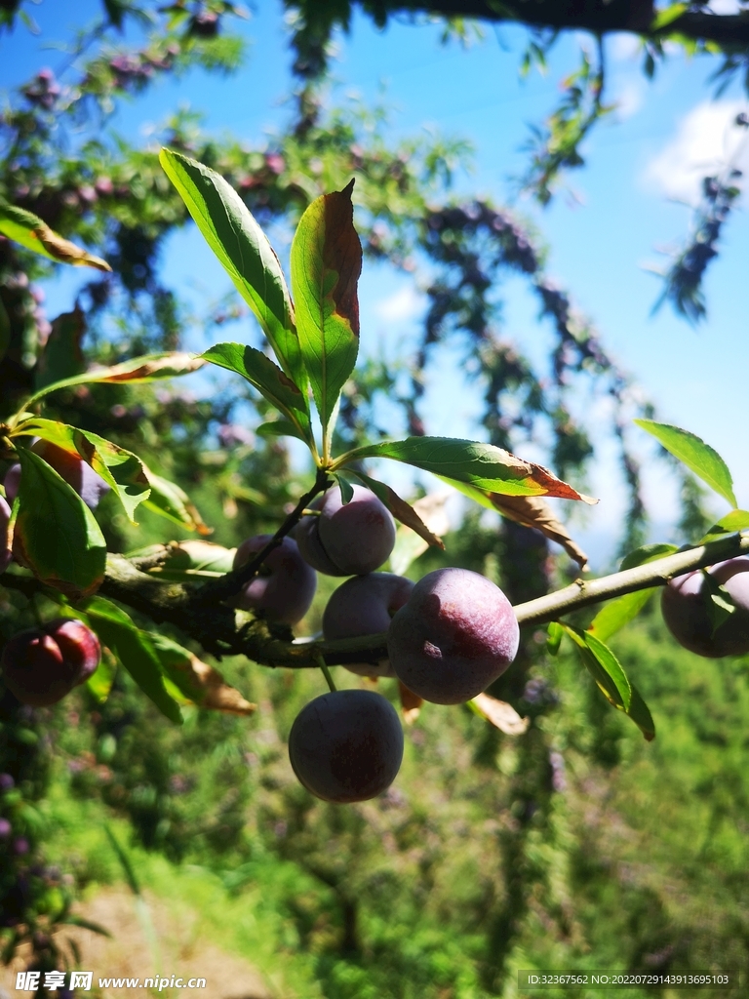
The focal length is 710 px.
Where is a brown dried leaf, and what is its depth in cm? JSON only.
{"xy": [539, 522], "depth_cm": 18.7}
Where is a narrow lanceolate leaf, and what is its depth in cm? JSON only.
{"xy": [328, 295], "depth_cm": 17.0}
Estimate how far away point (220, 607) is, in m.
0.21
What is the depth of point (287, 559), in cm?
22.6
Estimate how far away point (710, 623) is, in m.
0.20
